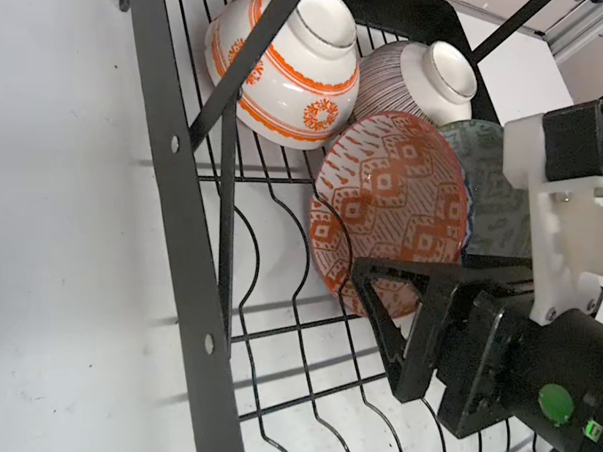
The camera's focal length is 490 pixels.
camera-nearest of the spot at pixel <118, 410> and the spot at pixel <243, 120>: The spot at pixel <118, 410>
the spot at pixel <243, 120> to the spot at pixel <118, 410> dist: 17.2 cm
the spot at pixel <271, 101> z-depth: 30.6 cm
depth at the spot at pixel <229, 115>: 22.0 cm
